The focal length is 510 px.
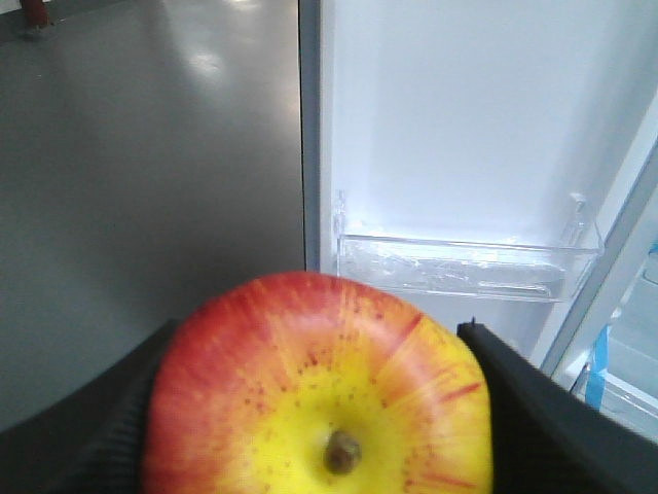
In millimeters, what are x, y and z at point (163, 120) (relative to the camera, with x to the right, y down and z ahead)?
(-718, -481, 2241)

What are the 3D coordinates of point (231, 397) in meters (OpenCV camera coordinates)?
(-0.016, 0.029, 0.087)

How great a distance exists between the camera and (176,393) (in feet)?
0.292

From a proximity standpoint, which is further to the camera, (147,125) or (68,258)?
(147,125)

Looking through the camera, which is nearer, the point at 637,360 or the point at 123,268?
the point at 637,360

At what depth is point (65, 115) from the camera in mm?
2262

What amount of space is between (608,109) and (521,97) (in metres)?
0.085

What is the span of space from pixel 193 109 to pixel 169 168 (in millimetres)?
465

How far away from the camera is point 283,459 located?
0.279 feet

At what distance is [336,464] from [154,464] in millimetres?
30

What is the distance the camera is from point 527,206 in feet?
1.931

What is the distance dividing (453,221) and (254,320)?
54.0cm

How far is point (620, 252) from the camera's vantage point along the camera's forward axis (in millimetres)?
614

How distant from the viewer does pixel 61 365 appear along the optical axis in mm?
1317

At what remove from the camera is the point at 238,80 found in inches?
100.43

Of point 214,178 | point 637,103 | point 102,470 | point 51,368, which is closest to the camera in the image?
point 102,470

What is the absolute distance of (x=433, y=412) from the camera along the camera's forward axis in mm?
90

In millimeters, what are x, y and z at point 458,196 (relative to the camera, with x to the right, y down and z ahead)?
(150, -39, 583)

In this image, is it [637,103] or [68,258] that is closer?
[637,103]

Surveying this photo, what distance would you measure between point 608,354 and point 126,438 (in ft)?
3.246

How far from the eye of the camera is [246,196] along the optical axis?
6.074ft

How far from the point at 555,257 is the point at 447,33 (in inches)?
10.87

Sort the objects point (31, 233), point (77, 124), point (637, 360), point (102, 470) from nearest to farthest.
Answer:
point (102, 470) < point (637, 360) < point (31, 233) < point (77, 124)
